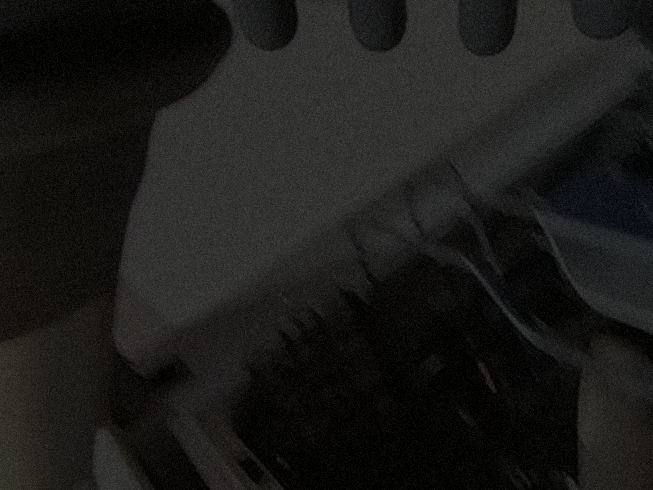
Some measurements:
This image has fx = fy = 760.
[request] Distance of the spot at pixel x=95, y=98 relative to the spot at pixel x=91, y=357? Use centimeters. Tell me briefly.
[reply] Somewhere around 3.2 centimeters.
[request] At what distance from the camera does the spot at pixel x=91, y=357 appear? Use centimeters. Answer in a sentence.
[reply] It's roughly 8.2 centimeters from the lens.
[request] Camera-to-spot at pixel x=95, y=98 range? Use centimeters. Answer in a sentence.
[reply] The depth is 6.1 centimeters.
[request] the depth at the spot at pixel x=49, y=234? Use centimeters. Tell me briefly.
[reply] Depth: 6.8 centimeters.
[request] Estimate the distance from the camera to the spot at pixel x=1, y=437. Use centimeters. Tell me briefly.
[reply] Depth: 8.0 centimeters.
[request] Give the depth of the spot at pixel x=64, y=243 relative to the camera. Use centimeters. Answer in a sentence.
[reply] I'd say 7.0 centimeters.
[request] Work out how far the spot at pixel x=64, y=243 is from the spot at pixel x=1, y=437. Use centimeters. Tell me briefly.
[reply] Straight line: 2.4 centimeters.
